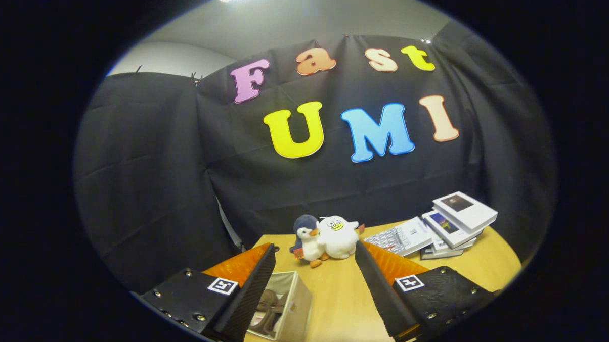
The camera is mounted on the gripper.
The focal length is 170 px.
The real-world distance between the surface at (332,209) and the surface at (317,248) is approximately 35 cm.
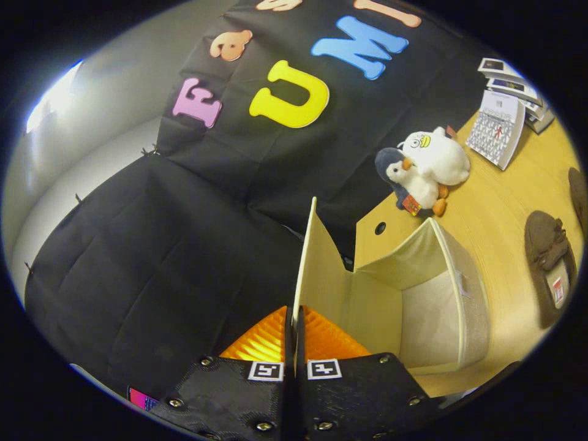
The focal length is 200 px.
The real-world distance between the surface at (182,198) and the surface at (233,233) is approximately 34 cm.
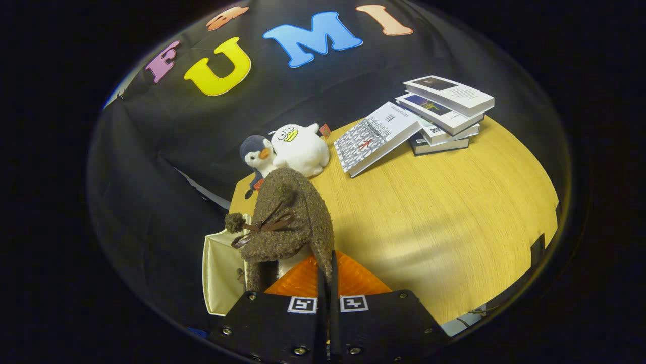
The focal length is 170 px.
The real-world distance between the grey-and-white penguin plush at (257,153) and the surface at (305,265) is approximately 41 cm.
